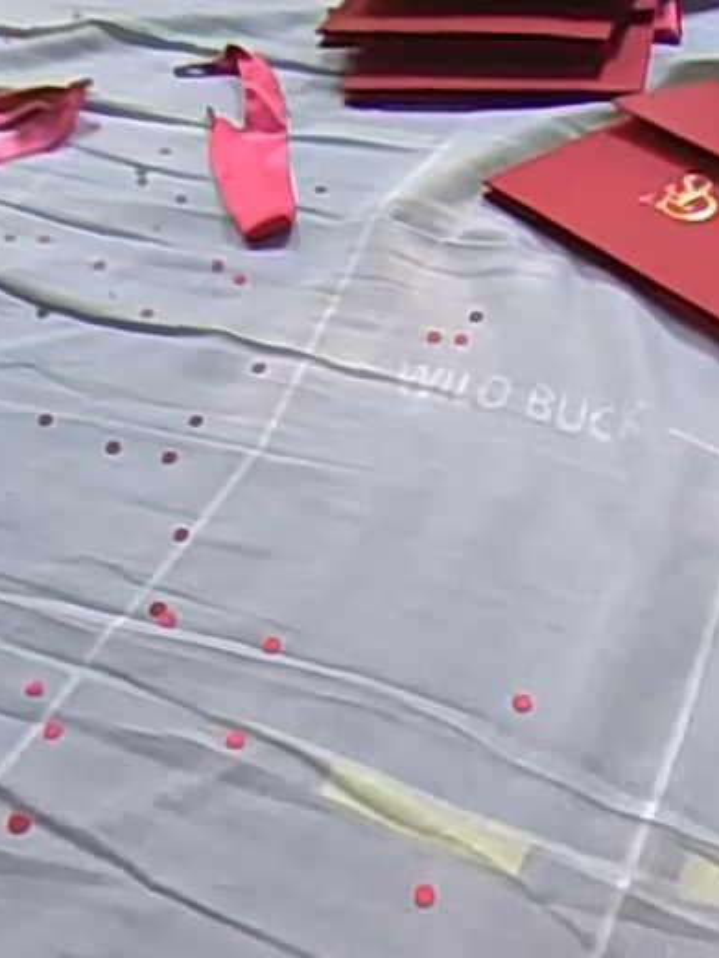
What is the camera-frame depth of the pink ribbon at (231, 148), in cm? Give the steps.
Edge pixels: (218, 54), (284, 242)
Physical span parallel to the image plane ≈ 9.1 cm
Apparent span = sqrt((284 - 218)^2 + (242 - 54)^2) = 199 px
Focal length ≈ 1310 px
Distance from the camera = focal length * physical span / apparent span = 1310 * 9.1 / 199 = 59.9 cm
